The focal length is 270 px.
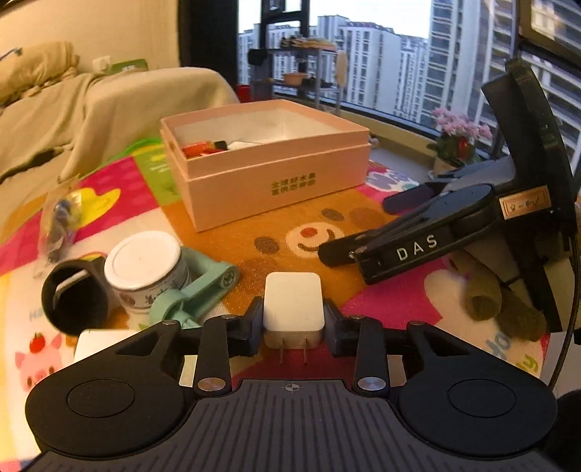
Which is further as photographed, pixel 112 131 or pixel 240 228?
pixel 112 131

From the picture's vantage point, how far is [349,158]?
0.27 metres

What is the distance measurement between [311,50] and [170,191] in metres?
2.12

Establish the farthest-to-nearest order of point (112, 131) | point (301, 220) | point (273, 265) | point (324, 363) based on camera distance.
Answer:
point (112, 131), point (301, 220), point (273, 265), point (324, 363)

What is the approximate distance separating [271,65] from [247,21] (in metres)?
0.78

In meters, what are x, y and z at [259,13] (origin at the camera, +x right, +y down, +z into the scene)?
(-0.336, -2.442, 2.174)

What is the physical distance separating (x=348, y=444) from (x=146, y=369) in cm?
5.4

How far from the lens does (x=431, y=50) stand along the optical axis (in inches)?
60.69

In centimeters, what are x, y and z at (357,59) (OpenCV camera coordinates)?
(60.5, -163.5, 202.5)

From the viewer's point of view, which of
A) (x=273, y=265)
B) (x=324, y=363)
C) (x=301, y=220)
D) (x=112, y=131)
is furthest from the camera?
(x=112, y=131)

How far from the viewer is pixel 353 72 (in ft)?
6.96

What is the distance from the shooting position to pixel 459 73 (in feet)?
4.87

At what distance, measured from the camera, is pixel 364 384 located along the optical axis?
6.1cm

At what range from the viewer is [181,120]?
32.9 cm

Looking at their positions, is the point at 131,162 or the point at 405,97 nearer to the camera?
the point at 131,162

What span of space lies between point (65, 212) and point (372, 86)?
250.2cm

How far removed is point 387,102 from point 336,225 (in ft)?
7.66

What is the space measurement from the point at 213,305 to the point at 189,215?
102 mm

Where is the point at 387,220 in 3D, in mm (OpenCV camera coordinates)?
(96, -19, 256)

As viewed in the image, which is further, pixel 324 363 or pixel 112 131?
pixel 112 131

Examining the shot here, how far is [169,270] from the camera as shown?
0.473 feet

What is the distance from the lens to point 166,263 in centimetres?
14.8

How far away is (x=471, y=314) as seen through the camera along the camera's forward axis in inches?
6.40
